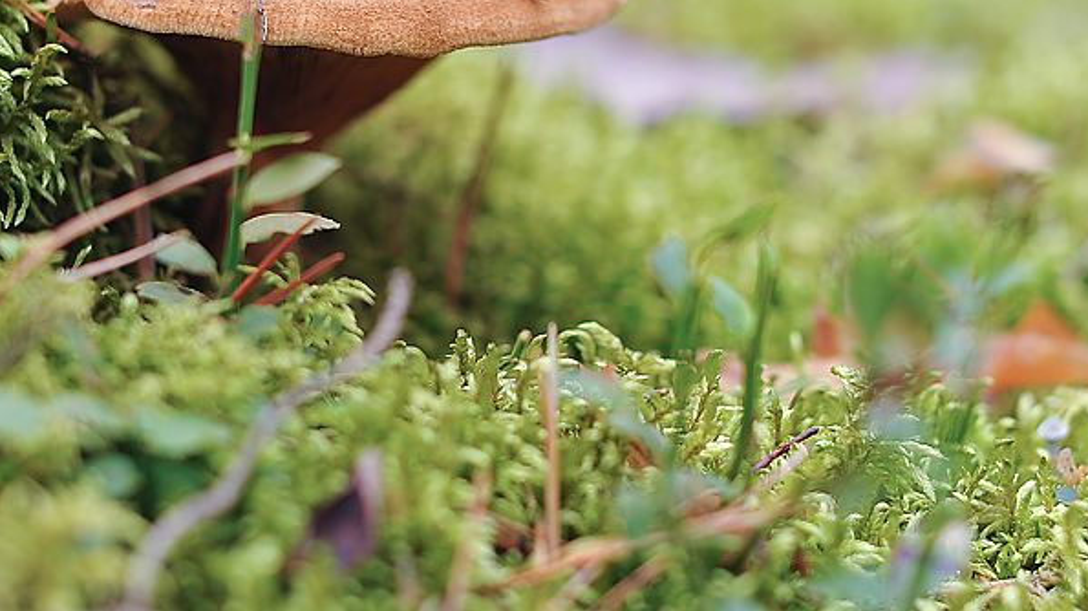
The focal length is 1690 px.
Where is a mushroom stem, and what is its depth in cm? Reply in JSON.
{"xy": [288, 86], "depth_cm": 26.8}
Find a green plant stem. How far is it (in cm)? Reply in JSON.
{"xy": [240, 147], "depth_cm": 21.8}
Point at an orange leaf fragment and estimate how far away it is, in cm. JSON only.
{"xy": [1043, 355], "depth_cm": 29.9}
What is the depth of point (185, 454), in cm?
19.1
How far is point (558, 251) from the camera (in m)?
0.325
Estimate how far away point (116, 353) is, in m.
0.201
